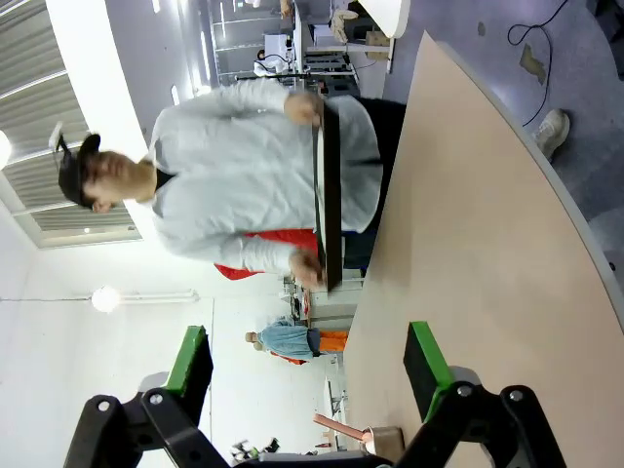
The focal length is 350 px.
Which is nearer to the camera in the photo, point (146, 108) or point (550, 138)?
point (550, 138)

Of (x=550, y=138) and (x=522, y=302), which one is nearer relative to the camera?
(x=522, y=302)

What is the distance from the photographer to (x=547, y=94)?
103.7 centimetres

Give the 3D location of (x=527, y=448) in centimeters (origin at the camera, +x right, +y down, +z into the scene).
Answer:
(5.6, 5.4, 6.8)

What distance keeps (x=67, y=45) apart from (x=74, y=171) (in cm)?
254.0

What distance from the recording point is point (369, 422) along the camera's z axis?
2.733 ft

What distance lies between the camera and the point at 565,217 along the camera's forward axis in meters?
0.19

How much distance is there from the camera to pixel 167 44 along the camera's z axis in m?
3.16

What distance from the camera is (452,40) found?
5.554 ft

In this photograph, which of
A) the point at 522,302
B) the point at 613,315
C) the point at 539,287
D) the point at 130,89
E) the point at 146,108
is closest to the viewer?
the point at 613,315

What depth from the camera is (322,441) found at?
14.142ft

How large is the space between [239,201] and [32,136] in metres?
3.80

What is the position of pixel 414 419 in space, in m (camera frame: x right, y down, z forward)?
(0.162, 0.286, 0.498)

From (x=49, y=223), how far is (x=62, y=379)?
86.76 inches

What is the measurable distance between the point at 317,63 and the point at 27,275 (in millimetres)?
4805

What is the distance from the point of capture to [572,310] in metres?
0.18

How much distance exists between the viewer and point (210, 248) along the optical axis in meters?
0.91

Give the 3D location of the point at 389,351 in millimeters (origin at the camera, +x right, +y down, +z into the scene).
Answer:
(146, 212, 644)

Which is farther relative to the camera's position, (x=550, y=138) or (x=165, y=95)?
(x=165, y=95)

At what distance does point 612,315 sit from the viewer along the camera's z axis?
14.7 cm

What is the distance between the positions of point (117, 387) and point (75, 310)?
53.76 inches

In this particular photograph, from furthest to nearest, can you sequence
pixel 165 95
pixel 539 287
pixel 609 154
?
pixel 165 95, pixel 609 154, pixel 539 287

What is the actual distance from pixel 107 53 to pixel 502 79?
9.435 ft
